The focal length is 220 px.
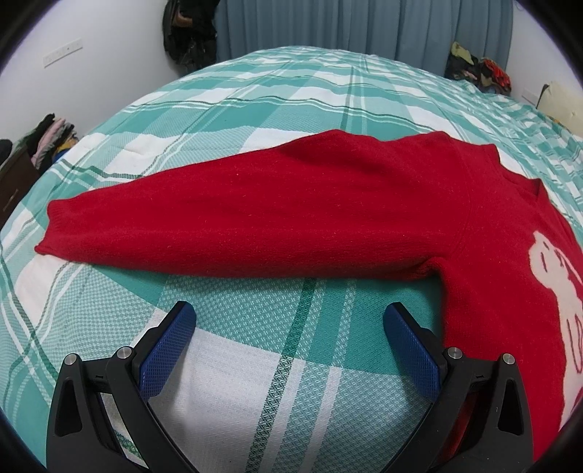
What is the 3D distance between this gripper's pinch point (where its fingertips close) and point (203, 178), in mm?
99

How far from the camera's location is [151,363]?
0.187ft

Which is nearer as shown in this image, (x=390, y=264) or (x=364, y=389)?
(x=364, y=389)

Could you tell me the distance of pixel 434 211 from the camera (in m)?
0.117

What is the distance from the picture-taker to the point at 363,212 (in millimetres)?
119

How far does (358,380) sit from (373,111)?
0.913 ft

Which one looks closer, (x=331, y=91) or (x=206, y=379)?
(x=206, y=379)

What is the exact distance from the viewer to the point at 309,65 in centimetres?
44.2

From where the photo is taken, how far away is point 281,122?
20.1cm

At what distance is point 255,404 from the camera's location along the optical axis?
64 mm

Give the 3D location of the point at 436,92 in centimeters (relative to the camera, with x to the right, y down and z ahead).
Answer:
(41.0, -40.9, 42.0)

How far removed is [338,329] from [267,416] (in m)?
0.044

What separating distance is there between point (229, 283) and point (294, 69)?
0.510 metres

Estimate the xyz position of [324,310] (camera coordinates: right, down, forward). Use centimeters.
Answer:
(1.5, 2.9, 8.9)

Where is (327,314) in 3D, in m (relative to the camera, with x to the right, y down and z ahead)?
(0.016, 0.030, 0.087)

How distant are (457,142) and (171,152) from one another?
0.982 feet

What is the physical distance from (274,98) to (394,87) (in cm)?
27.7

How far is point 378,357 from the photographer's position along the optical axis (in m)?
0.075

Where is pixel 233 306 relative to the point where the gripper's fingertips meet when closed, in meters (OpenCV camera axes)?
(-0.023, -0.007, -0.040)

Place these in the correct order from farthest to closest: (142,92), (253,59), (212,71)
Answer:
1. (142,92)
2. (253,59)
3. (212,71)

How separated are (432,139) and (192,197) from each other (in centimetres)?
21.8

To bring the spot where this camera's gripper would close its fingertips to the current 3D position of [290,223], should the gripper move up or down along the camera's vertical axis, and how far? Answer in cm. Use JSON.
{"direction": "up", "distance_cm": 4.4}

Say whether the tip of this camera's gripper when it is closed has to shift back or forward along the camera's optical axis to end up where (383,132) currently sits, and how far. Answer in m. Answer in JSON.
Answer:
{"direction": "forward", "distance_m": 0.064}

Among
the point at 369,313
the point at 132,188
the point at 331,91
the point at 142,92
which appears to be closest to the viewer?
the point at 369,313

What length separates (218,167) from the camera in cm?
15.2

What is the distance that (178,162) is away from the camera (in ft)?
0.571

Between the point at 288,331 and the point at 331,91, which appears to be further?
the point at 331,91
